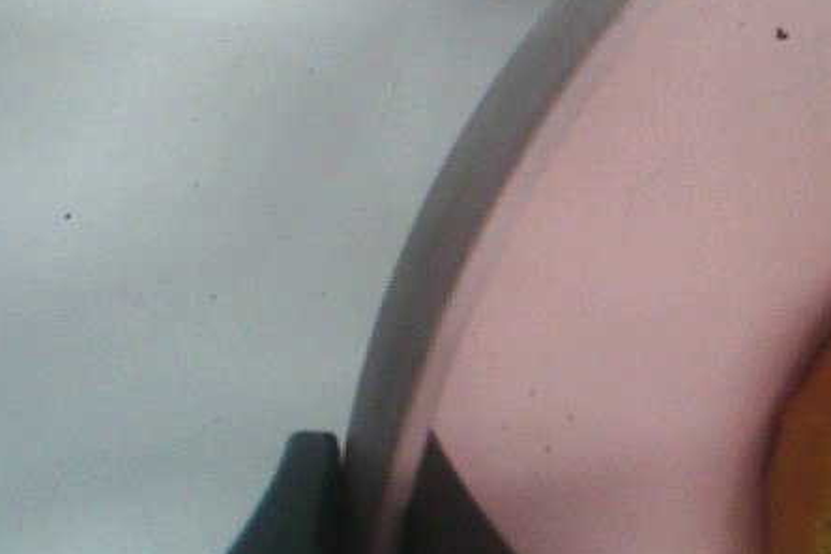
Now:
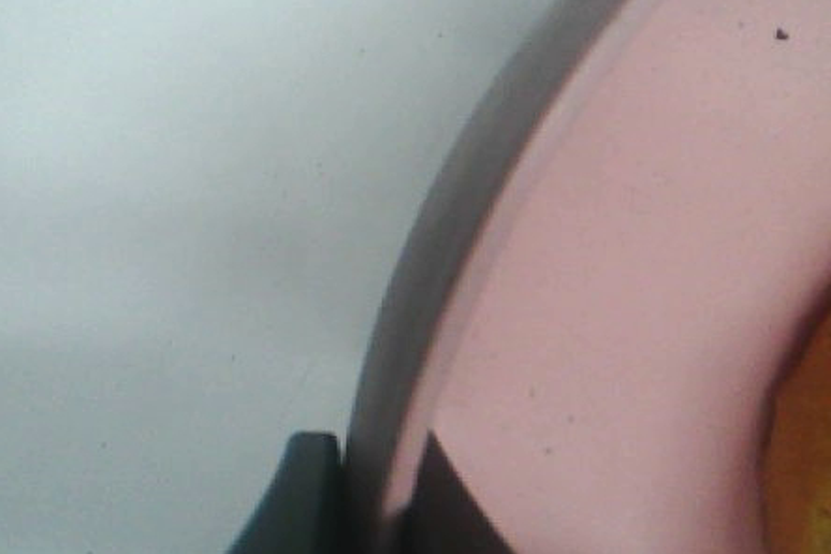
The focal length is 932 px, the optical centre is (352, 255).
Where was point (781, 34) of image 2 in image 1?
moved
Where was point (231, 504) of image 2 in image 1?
[349, 213]
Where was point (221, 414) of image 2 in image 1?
[315, 118]
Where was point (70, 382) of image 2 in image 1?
[142, 106]
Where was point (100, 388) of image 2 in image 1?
[176, 108]
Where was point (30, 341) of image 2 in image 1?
[86, 66]
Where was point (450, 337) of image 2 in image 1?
moved
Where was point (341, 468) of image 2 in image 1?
on the gripper
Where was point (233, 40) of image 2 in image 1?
out of view
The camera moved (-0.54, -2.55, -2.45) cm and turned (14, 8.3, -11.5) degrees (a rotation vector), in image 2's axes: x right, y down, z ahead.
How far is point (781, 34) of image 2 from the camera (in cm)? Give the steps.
In image 1: it moved, so can't triangulate
Depth ≈ 11.0 cm
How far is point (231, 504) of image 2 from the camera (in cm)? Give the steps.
In image 1: (349, 213)
Lens distortion: small
With the camera's turn undone = (349, 213) rotated by (-14, -8.3, 11.5) degrees = (197, 429)
Parallax in y = 429 − 504 = -75 px
Pixels from centre = 429 − 255 = 174 px
Depth = (focal length × move down − pixels from centre × move ahead) ÷ parallax = (932 × (-2.55) − 174 × (-2.45)) ÷ (-75) = (-2376.6 − (-426.3)) ÷ (-75) = -1950.3 ÷ (-75) = 26.0 cm
